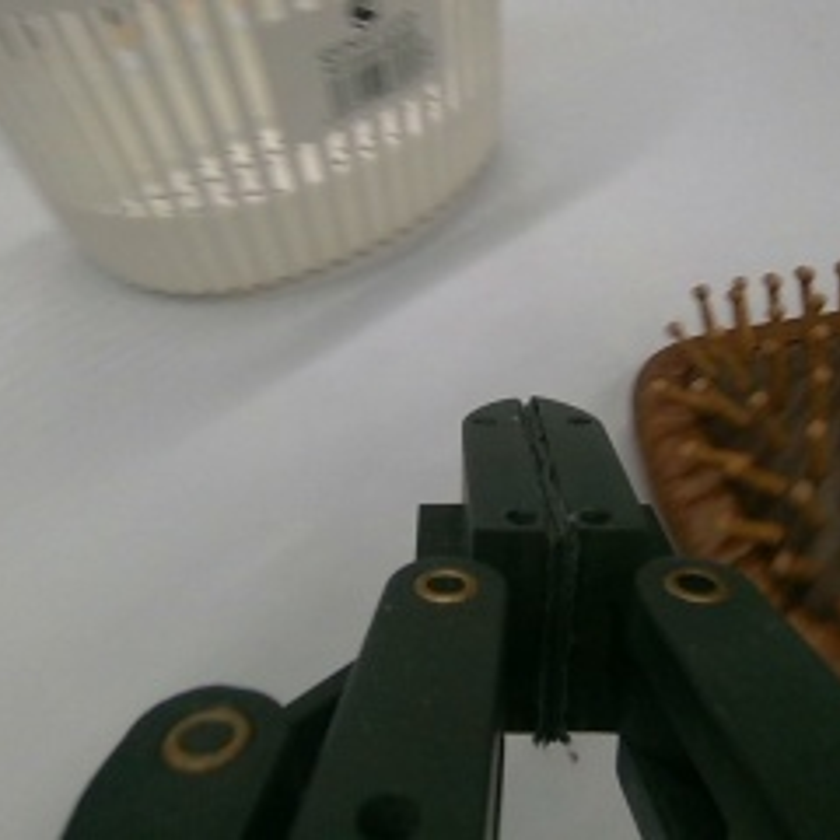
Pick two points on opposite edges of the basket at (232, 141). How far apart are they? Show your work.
True size ≈ 13.3 cm
Edges: (12, 147), (491, 147)
Apparent size = 491 - 12 = 479 px
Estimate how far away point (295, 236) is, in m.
0.207
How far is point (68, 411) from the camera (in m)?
0.199
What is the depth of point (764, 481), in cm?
13.4
